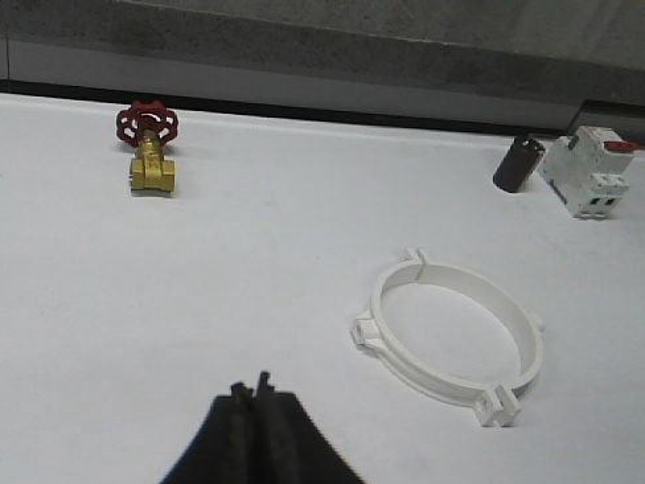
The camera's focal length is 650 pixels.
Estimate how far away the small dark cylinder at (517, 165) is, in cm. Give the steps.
Real span: about 5.3 cm
Opposite edges: (503, 190), (533, 139)
Apparent span = sqrt((533 - 503)^2 + (190 - 139)^2) = 59 px
Depth = focal length * real span / apparent span = 650 * 5.3 / 59 = 58.4 cm
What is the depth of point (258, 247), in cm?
50.6
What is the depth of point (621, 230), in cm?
62.6
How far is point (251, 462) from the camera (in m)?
0.106
